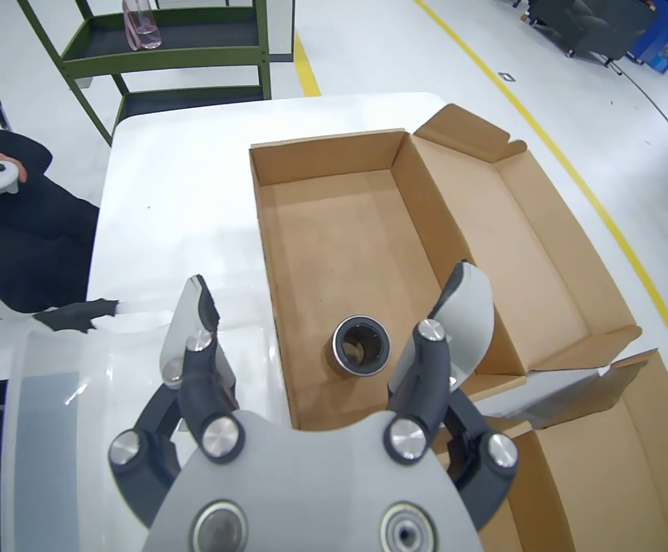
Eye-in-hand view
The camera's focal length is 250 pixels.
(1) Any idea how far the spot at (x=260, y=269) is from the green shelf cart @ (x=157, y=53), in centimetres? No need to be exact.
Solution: 88 cm.
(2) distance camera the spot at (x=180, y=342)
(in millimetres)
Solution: 90 mm.
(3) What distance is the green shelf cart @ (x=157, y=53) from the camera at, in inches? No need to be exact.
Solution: 28 in.
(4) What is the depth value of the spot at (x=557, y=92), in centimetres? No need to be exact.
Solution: 160 cm.
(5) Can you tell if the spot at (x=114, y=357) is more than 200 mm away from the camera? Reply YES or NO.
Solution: YES.
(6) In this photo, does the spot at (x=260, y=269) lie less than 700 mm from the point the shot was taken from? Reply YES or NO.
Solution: YES.
